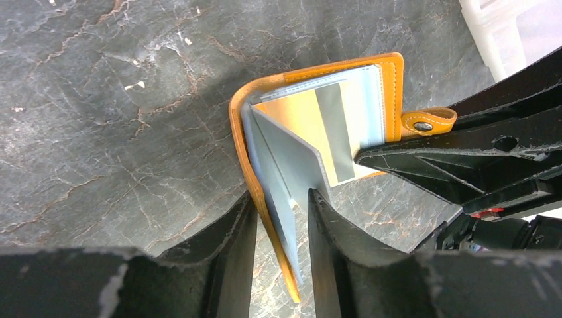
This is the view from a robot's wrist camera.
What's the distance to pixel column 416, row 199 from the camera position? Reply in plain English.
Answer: It's 33.3cm away.
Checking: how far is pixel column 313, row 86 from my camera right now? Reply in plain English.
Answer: The depth is 14.9cm.
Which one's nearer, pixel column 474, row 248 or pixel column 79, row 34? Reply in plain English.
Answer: The closer one is pixel column 79, row 34.
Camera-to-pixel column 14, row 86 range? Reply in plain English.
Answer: 11.1cm.
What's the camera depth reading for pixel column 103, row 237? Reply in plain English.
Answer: Somewhere near 14.6cm.
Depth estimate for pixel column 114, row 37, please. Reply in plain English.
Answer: 12.5cm.
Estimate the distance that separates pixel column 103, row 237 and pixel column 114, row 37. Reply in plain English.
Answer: Best guess: 9.8cm.
